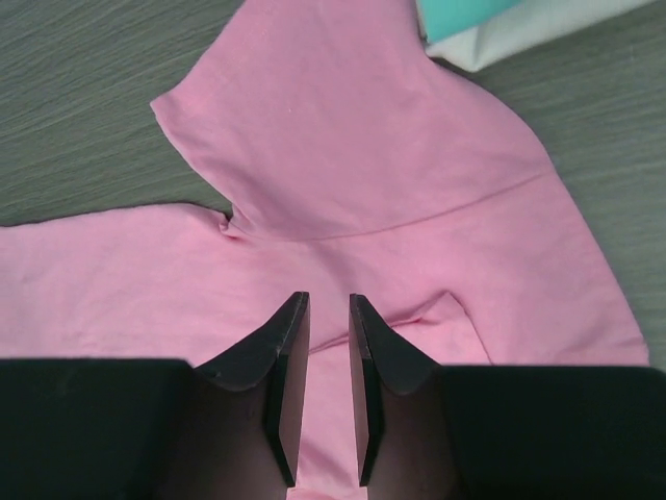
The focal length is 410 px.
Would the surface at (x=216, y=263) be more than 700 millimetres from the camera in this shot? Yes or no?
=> No.
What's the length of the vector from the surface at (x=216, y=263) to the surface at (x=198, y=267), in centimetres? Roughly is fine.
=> Approximately 2 centimetres.
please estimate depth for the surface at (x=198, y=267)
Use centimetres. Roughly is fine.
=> Approximately 31 centimetres.
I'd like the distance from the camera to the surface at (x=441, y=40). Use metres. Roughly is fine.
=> Approximately 0.18 metres.
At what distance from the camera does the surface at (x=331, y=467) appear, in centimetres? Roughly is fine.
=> Approximately 33 centimetres.
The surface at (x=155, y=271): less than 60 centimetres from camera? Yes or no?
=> Yes.
